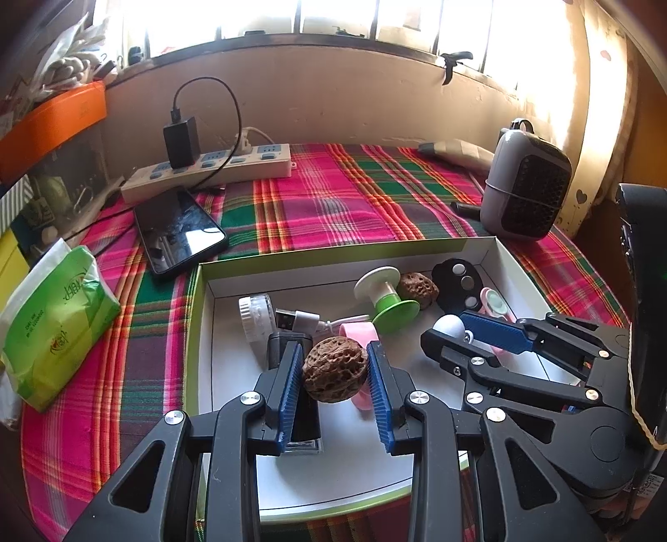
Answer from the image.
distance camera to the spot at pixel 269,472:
10.2 cm
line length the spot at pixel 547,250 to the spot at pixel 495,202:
13.1 cm
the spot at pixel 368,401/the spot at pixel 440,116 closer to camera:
The spot at pixel 368,401
